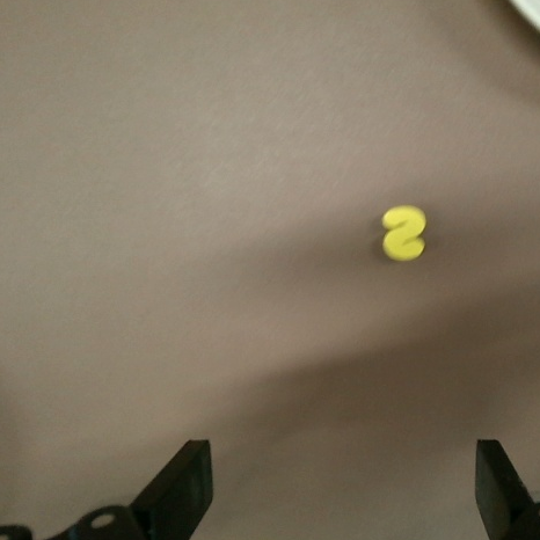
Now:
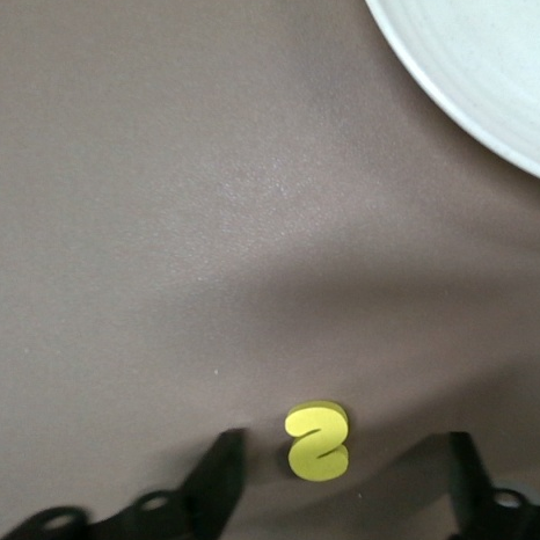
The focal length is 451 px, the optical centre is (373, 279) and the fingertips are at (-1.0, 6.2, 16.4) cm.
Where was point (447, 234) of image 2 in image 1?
[494, 95]
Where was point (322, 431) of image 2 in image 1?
[407, 224]
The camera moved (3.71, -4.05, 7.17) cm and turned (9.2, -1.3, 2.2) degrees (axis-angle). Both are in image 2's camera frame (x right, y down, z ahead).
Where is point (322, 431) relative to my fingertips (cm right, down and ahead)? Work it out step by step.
In image 1: (407, 224)
Lens distortion: small
Without the rotation = (407, 224) rotated by (-9.2, 1.3, -2.2) degrees = (416, 295)
Parallax in y = 295 - 431 = -136 px
Pixels from centre = 295 - 279 = 16 px
Depth = (focal length · move down - pixels from centre · move ahead) / parallax = (451 · (-4.05) - 16 · 7.17) / (-136) = (-1826.55 - 114.72) / (-136) = -1941.27 / (-136) = 14.3 cm
Right of the camera = (x - centre x) · depth / focal length = (322 - 373) · 14.3 / 451 = -1.6 cm
Down from the camera = (y - centre y) · depth / focal length = (431 - 279) · 14.3 / 451 = 4.8 cm
Offset = (right, down, depth) - fingertips = (-1.6, 4.8, 14.3) - (-1.0, 6.2, 16.4) = (-0.6, -1.4, -2.1) cm
Between the fingers? maybe
